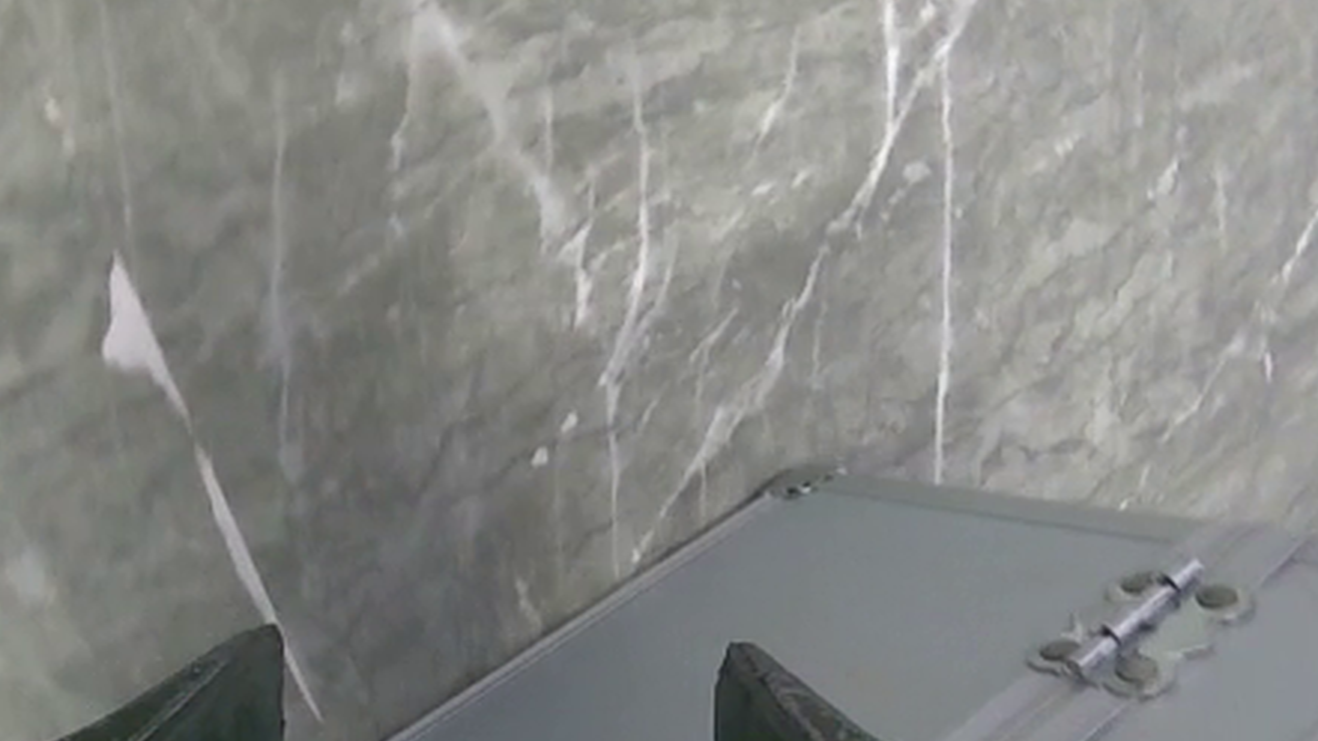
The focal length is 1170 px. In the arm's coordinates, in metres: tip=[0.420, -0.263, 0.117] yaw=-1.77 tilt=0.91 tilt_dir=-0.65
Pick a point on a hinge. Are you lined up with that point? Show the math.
Hinge: pixel (1128, 649)
Going straight down, the gripper lands at: (272, 569)
Error right in the picture ≈ 0.112 m
Error up in the picture ≈ -0.006 m
Picture right, in the arm's axes = (cos(yaw), sin(yaw)) = (cos(-1.77), sin(-1.77)) = (-0.198, -0.980)
Picture up, in the arm's axes = (-sin(yaw), cos(yaw)) = (0.980, -0.198)
Move = error right × picture right + error up × picture up = 0.112 × (-0.198, -0.980) + (-0.006) × (0.980, -0.198) = (-0.028, -0.109) m
Goal = tip + move = (0.420, -0.263) + (-0.028, -0.109) = (0.392, -0.372) m
Distance to move = √((-0.028)² + (-0.109)²) = 0.113 m
Lined up (within 0.02 m)? 0.113 ≥ 0.02, so no
